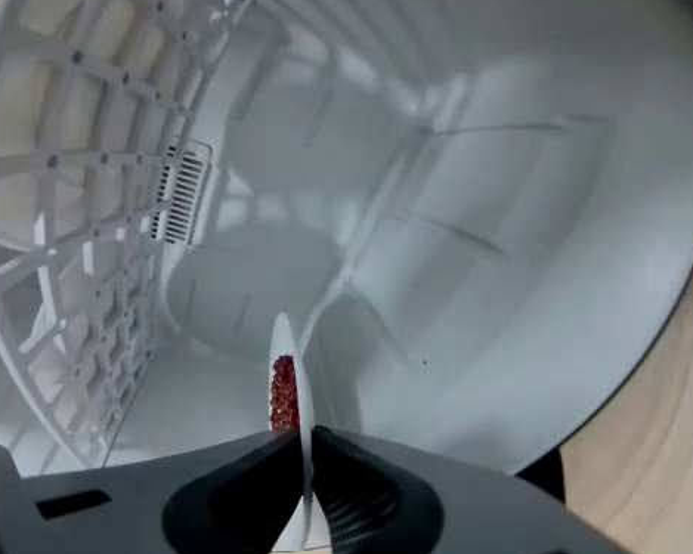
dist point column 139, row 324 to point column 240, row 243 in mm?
120 mm
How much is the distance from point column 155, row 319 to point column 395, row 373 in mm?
246 mm
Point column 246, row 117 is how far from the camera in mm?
156 mm
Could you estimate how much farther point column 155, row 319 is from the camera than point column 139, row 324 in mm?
44 mm
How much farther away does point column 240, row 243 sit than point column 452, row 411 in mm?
122 mm
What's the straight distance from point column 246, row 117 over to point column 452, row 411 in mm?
232 mm
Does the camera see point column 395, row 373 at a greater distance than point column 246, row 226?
no
